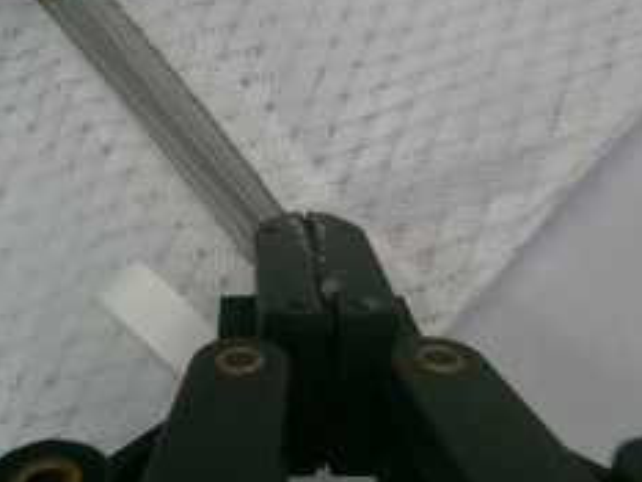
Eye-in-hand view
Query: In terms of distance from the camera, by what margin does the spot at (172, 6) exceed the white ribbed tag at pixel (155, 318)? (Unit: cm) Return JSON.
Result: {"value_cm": 3.6}
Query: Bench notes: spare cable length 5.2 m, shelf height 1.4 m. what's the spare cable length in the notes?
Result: The notes give the spare cable length as 5.2 m.
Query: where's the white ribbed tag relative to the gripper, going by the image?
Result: The white ribbed tag is just to the left of the gripper's jaws.
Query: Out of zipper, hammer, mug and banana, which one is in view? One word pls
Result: Zipper
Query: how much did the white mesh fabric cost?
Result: Can't tell from the photo.
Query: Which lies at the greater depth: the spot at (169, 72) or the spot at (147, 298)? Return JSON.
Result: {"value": "spot at (169, 72)"}
